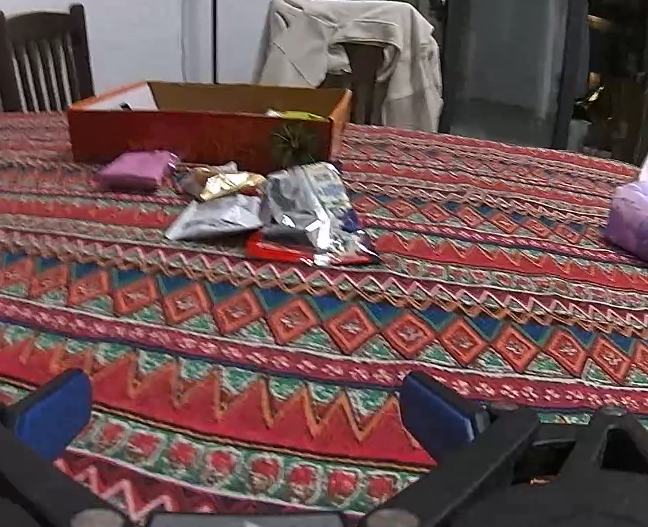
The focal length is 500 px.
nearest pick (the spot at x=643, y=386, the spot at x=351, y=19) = spot at x=643, y=386
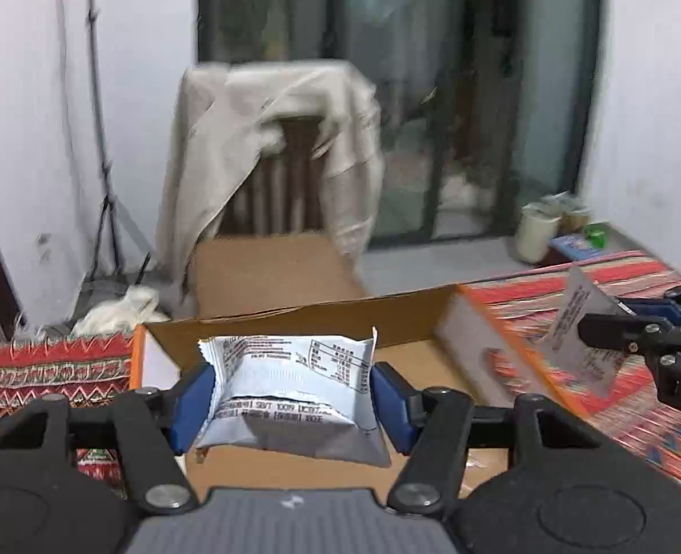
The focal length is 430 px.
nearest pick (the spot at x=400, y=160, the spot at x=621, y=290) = spot at x=621, y=290
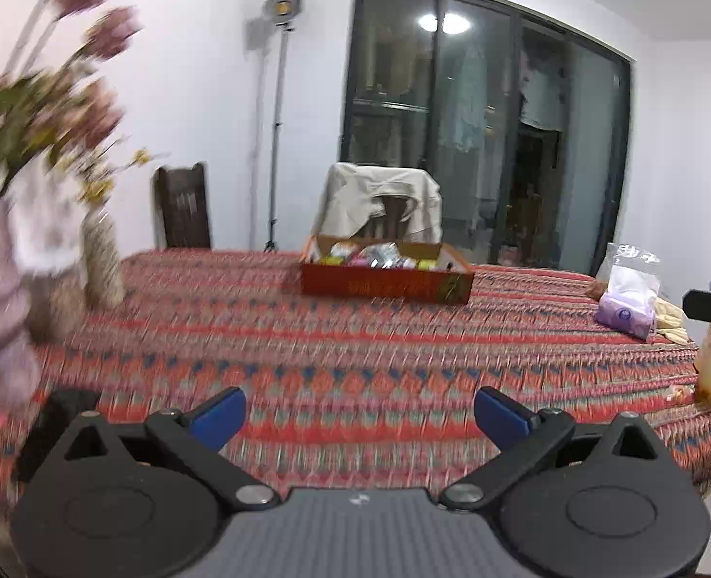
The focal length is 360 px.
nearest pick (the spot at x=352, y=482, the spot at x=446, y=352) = spot at x=352, y=482
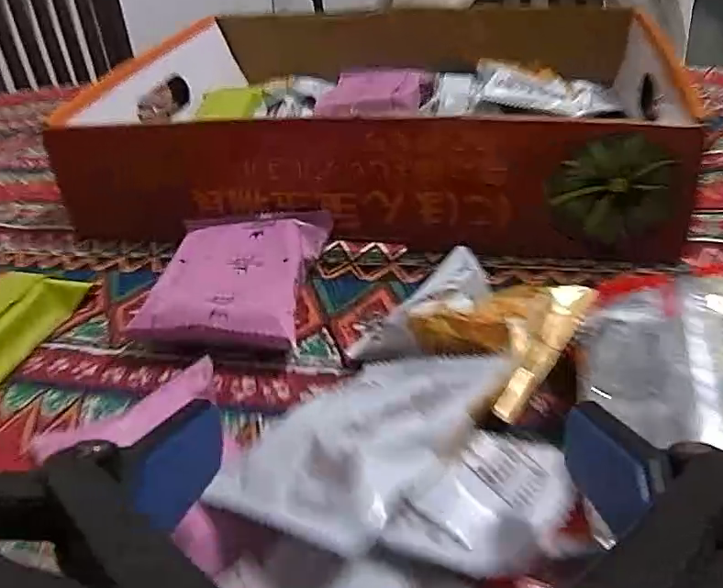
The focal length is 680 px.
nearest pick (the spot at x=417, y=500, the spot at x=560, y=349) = spot at x=417, y=500
